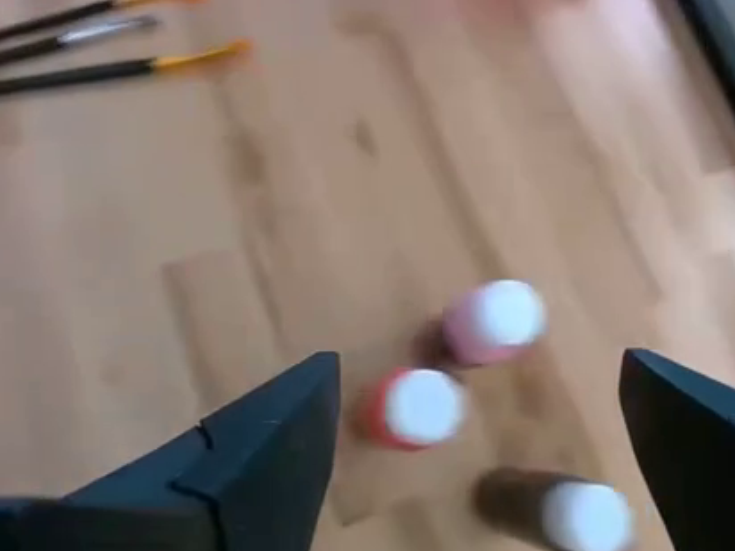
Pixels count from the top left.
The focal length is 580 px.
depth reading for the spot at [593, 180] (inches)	14.4
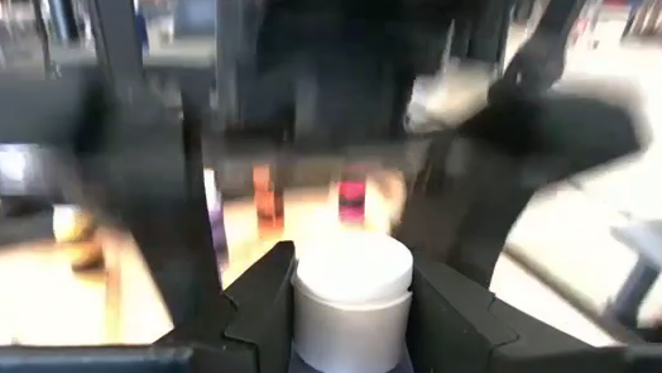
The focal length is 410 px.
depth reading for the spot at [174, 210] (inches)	3.5
